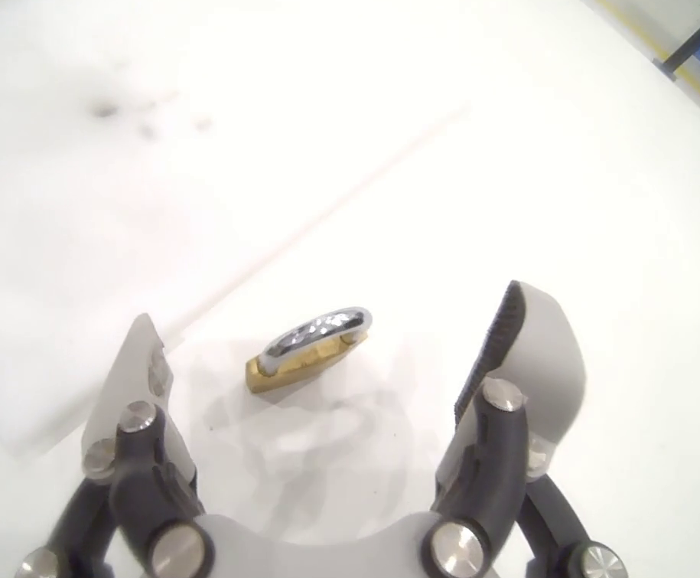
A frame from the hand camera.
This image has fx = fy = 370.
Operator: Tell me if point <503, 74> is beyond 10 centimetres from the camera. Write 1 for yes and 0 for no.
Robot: 1
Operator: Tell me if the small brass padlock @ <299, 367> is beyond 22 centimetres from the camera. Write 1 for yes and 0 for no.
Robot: 0
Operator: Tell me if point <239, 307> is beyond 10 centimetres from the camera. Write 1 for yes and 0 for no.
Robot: 1
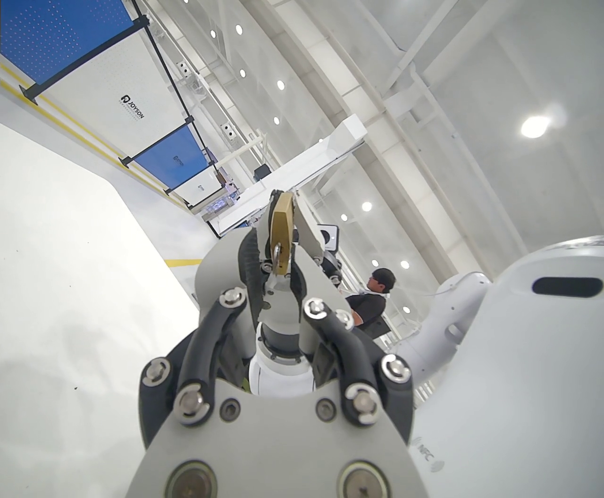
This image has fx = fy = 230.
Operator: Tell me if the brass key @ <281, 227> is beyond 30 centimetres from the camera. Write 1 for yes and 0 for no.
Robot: 0
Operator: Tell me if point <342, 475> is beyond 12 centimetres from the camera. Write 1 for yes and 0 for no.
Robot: 0
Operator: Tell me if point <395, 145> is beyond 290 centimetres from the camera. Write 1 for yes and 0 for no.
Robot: 1
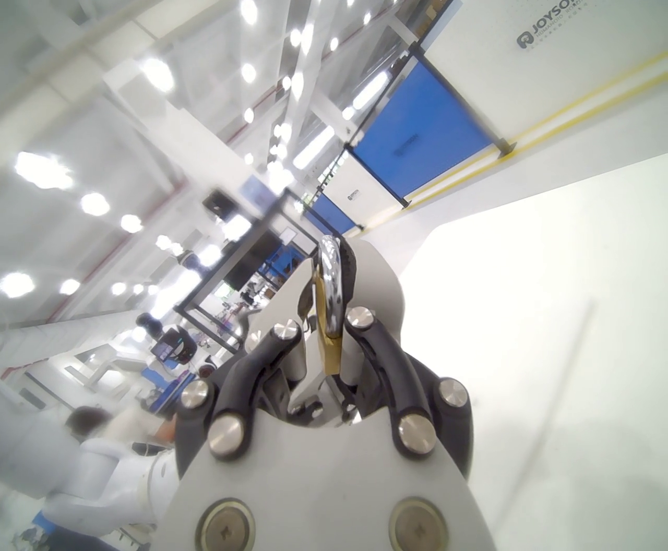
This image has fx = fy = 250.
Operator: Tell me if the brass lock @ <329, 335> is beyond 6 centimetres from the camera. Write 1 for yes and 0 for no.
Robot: 1
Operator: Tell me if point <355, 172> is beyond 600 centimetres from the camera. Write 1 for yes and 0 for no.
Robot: 0
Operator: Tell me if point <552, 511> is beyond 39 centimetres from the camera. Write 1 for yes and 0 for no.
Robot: 0
